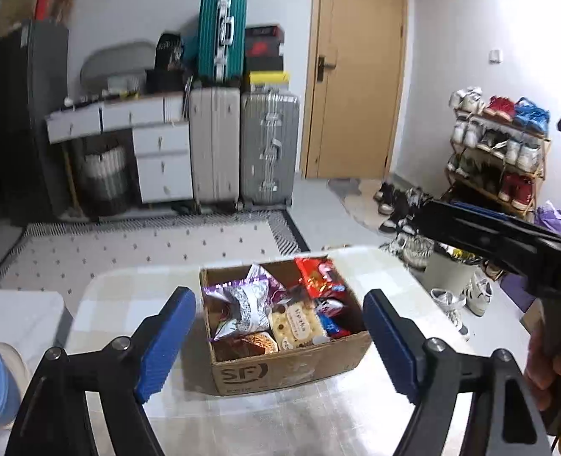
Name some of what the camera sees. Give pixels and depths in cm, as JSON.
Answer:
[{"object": "red packet", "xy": [321, 282], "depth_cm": 40.6}, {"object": "purple-and-silver bag", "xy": [244, 298], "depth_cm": 33.7}, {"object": "cream biscuit packet", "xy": [297, 328], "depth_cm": 34.4}, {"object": "pale checked table", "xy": [286, 442], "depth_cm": 27.8}, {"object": "brown cardboard box", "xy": [283, 366], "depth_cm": 31.3}, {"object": "shoe rack", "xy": [498, 145], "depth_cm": 130.5}]

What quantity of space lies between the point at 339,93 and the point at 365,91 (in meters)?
0.348

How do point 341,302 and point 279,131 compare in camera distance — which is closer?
point 341,302

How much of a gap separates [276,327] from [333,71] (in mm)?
2830

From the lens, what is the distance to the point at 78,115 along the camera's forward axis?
1348 mm

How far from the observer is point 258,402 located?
13.35 inches

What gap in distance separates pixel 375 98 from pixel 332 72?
0.666 meters

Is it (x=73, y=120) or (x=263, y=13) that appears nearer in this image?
(x=73, y=120)

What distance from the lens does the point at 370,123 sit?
112.75 inches

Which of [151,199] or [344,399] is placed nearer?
[344,399]

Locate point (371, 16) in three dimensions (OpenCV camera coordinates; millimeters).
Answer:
(1052, -2451, 2115)

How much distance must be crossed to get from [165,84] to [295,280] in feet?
5.977

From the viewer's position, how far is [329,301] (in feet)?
1.318

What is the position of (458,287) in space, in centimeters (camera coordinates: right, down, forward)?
(108.1, 37.5, 127.1)

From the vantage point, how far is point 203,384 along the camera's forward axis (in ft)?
1.172

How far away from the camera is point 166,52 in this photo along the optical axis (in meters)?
1.479

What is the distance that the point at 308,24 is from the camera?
6.787ft

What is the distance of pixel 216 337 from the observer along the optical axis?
321 millimetres
